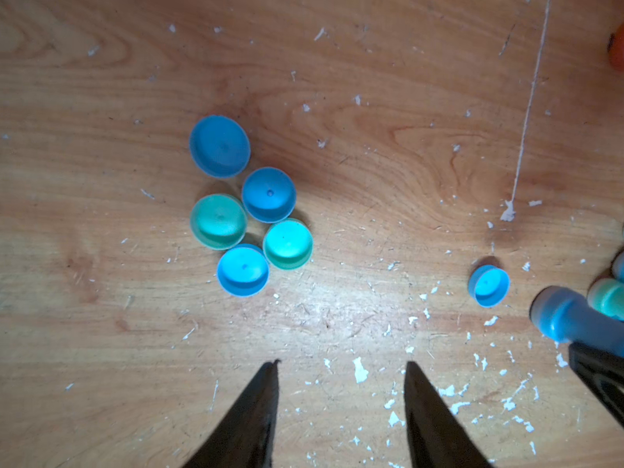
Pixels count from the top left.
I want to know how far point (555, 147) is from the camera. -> Around 0.151 m.
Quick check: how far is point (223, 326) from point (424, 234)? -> Around 0.131 m.
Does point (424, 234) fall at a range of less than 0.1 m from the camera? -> No.
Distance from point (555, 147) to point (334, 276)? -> Around 0.160 m.
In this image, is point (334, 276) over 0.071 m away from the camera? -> Yes.
